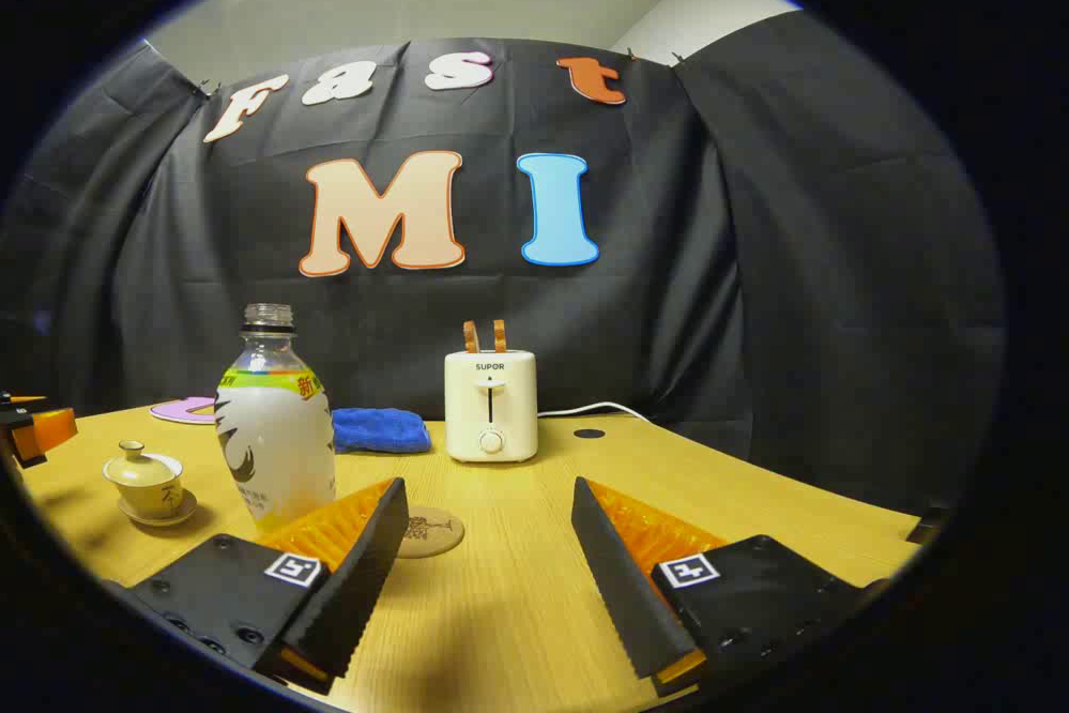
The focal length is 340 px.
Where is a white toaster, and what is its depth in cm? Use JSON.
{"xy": [491, 405], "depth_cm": 47.3}
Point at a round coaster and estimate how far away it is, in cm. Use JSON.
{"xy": [431, 532], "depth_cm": 26.5}
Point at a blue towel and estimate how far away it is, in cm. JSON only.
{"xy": [378, 429], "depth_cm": 52.3}
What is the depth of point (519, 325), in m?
0.752
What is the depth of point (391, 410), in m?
0.584
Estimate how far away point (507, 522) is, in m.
0.293
